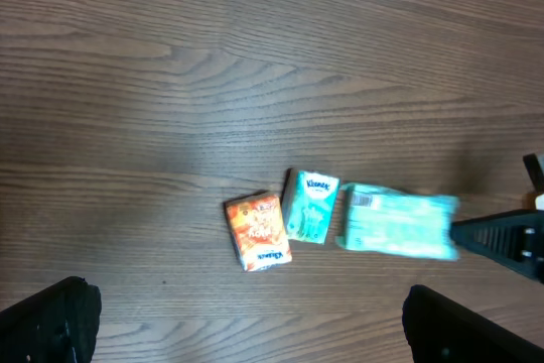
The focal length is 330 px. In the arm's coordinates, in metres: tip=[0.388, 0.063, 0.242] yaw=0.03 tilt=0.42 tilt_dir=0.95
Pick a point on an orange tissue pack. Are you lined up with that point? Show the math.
Orange tissue pack: at (255, 221)
Spot straight below the gripper: (185, 185)
Error right in the image ~ 0.066 m
Error up in the image ~ -0.034 m
Image right, in the arm's axes = (cos(yaw), sin(yaw)) = (cos(0.03), sin(0.03)) = (1.000, 0.030)
Image up, in the arm's axes = (-sin(yaw), cos(yaw)) = (-0.030, 1.000)
Move = error right * image right + error up * image up = 0.066 * (1.000, 0.030) + (-0.034) * (-0.030, 1.000) = (0.067, -0.032) m
Target = tip + move = (0.388, 0.063) + (0.067, -0.032) = (0.455, 0.031) m
Distance to move = sqrt(0.067**2 + (-0.032)**2) = 0.074 m
Lined up (within 0.02 m)? 0.074 >= 0.02, so no
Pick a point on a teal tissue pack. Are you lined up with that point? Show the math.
Teal tissue pack: at (311, 192)
Spot straight below the gripper: (185, 185)
Error right in the image ~ 0.126 m
Error up in the image ~ -0.006 m
Image right, in the arm's axes = (cos(yaw), sin(yaw)) = (cos(0.03), sin(0.03)) = (1.000, 0.030)
Image up, in the arm's axes = (-sin(yaw), cos(yaw)) = (-0.030, 1.000)
Move = error right * image right + error up * image up = 0.126 * (1.000, 0.030) + (-0.006) * (-0.030, 1.000) = (0.126, -0.002) m
Target = tip + move = (0.388, 0.063) + (0.126, -0.002) = (0.514, 0.061) m
Distance to move = sqrt(0.126**2 + (-0.002)**2) = 0.126 m
Lined up (within 0.02 m)? 0.126 >= 0.02, so no
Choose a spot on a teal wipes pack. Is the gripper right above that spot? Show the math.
Teal wipes pack: at (396, 222)
Spot straight below the gripper: (185, 185)
Error right in the image ~ 0.232 m
Error up in the image ~ -0.044 m
Image right, in the arm's axes = (cos(yaw), sin(yaw)) = (cos(0.03), sin(0.03)) = (1.000, 0.030)
Image up, in the arm's axes = (-sin(yaw), cos(yaw)) = (-0.030, 1.000)
Move = error right * image right + error up * image up = 0.232 * (1.000, 0.030) + (-0.044) * (-0.030, 1.000) = (0.233, -0.037) m
Target = tip + move = (0.388, 0.063) + (0.233, -0.037) = (0.621, 0.026) m
Distance to move = sqrt(0.233**2 + (-0.037)**2) = 0.236 m
Lined up (within 0.02 m)? 0.236 >= 0.02, so no
